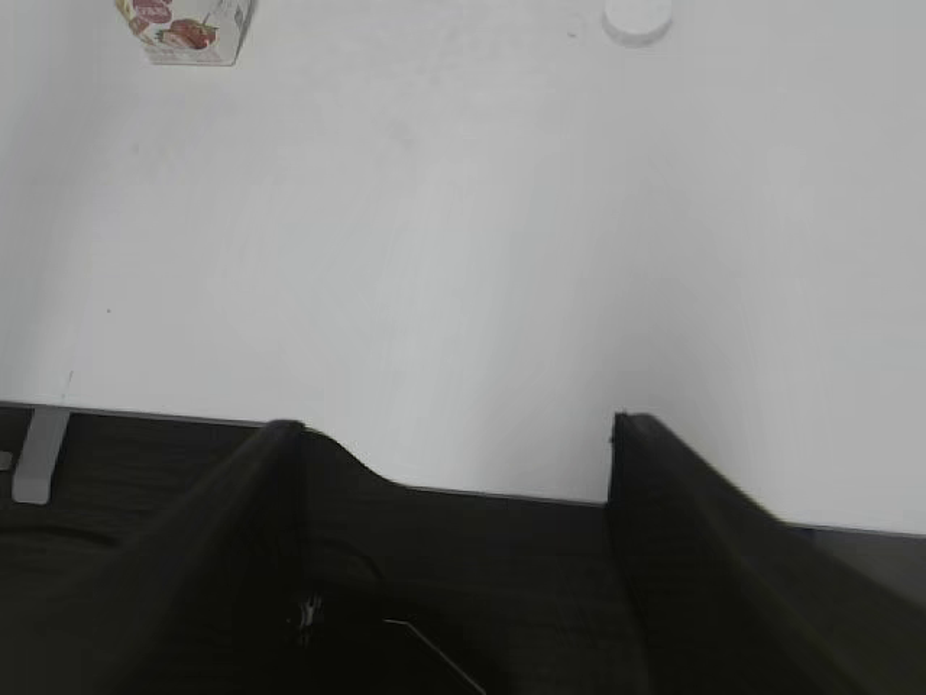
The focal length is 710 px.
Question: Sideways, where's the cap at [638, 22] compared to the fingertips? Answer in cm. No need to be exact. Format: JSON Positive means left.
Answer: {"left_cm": -11}

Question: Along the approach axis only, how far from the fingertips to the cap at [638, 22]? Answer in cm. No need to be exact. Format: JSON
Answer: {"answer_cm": 34}

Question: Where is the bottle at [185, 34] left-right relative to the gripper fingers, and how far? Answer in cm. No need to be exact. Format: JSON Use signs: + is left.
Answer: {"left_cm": 15}

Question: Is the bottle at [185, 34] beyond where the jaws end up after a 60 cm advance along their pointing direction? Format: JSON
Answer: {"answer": false}

